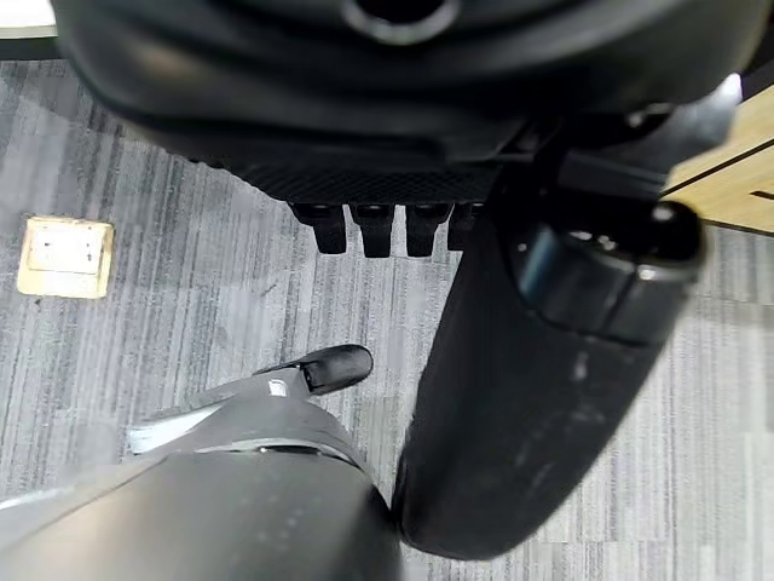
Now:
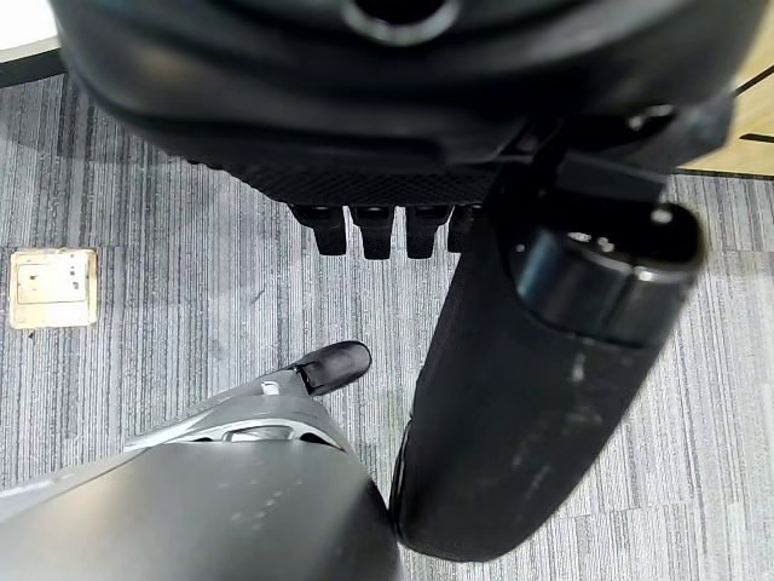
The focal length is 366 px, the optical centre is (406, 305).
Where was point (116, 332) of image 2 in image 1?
[124, 308]
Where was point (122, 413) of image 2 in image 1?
[119, 390]
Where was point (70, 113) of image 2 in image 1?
hidden
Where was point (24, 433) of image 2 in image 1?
[16, 399]
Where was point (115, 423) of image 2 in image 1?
[110, 399]
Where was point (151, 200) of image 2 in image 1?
[176, 183]
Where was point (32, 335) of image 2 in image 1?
[38, 302]
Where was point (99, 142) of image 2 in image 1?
hidden
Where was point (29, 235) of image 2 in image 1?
[49, 202]
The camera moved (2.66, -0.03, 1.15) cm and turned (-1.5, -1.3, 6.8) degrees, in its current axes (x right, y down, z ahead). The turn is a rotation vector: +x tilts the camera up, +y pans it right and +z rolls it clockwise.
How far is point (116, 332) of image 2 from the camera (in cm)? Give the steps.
Same point in image 1: (124, 308)
Lens distortion: small
With the camera's turn undone = (124, 308) rotated by (1.5, 1.3, -6.8) degrees = (139, 331)
Disparity in x = 139 - 116 = 23 px
Pixels from centre = 139 - 406 = -267 px
Depth = (focal length * move right - pixels from centre * move ahead) / disparity = (366 * 2.66 - (-267) * 1.15) / 23 = (973.56 - (-307.05)) / 23 = 1280.61 / 23 = 55.7 cm
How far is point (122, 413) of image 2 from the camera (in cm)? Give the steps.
Same point in image 1: (119, 390)
Lens distortion: small
With the camera's turn undone = (119, 390) rotated by (1.5, 1.3, -6.8) degrees = (145, 411)
Disparity in x = 145 - 122 = 23 px
Pixels from centre = 145 - 406 = -261 px
Depth = (focal length * move right - pixels from centre * move ahead) / disparity = (366 * 2.66 - (-261) * 1.15) / 23 = (973.56 - (-300.15)) / 23 = 1273.71 / 23 = 55.4 cm
